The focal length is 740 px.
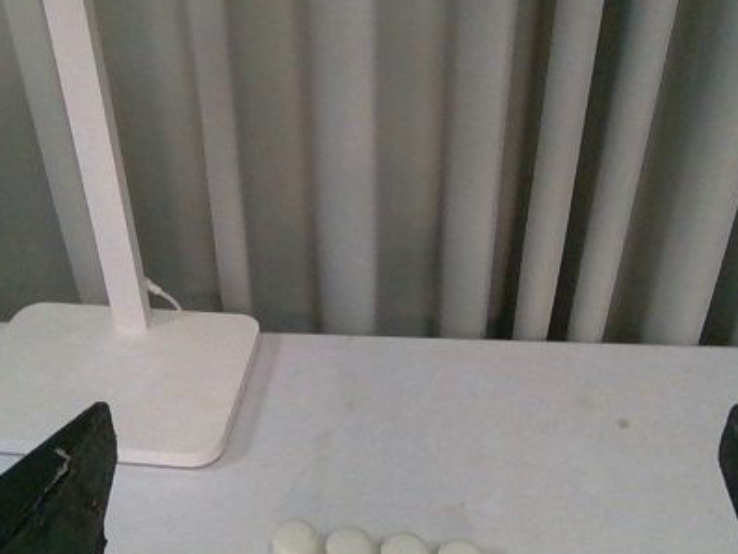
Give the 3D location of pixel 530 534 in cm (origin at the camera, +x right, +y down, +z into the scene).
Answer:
(9.6, 15.3, 44.6)

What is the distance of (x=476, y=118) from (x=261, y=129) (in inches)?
6.46

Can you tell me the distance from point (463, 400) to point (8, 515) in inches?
19.33

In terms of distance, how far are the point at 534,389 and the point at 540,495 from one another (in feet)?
0.34

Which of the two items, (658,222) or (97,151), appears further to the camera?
(658,222)

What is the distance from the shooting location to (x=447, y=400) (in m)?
0.55

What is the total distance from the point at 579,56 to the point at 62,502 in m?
0.48

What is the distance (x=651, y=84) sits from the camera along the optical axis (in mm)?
506

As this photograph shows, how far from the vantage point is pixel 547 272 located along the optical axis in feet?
1.94

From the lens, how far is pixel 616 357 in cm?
59.6

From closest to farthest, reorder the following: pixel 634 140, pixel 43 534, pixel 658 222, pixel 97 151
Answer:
pixel 43 534 < pixel 97 151 < pixel 634 140 < pixel 658 222

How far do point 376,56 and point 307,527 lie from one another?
31.8 cm

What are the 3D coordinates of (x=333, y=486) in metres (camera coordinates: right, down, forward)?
(-0.023, 0.133, 0.475)

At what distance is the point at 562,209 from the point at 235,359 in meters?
0.27

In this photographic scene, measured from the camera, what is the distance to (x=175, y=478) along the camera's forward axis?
1.567ft

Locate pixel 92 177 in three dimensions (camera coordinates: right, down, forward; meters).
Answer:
(-0.184, -0.066, 0.483)

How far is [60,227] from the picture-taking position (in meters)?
0.60

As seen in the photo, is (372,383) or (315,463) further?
(372,383)

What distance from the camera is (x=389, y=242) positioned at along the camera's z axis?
61.4 centimetres

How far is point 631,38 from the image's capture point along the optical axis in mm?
497

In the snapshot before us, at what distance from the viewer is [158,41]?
538 mm

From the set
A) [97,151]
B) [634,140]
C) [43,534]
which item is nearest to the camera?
[43,534]

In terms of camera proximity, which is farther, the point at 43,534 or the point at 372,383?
the point at 372,383
